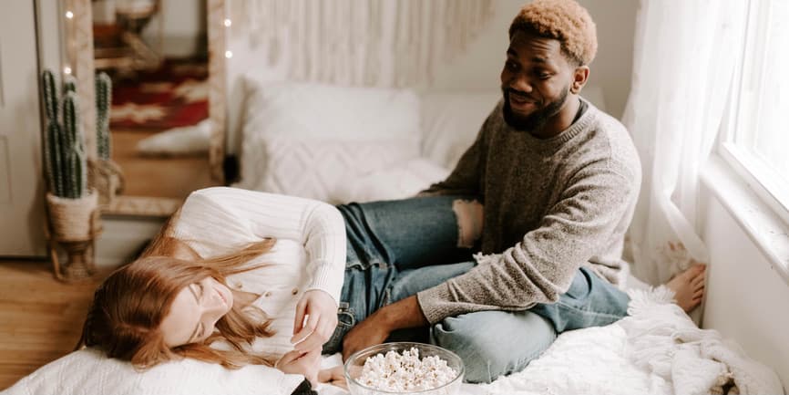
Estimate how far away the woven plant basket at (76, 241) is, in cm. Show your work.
Edges: (67, 198), (73, 280)
True span ≈ 30.3 cm
Span in the image = sqrt((73 - 67)^2 + (280 - 198)^2) = 82 px
Focal length ≈ 830 px
Distance = focal length * true span / span in the image = 830 * 30.3 / 82 = 306.7 cm
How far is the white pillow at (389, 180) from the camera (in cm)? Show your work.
Edges: (334, 203), (443, 167)
True span ≈ 35.4 cm
Span in the image = sqrt((443 - 334)^2 + (203 - 167)^2) = 115 px
Distance = focal length * true span / span in the image = 830 * 35.4 / 115 = 255.5 cm
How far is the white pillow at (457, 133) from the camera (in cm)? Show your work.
Edges: (420, 99), (500, 99)
True span ≈ 27.7 cm
Span in the image = 500 - 420 = 80 px
Distance = focal length * true span / span in the image = 830 * 27.7 / 80 = 287.4 cm
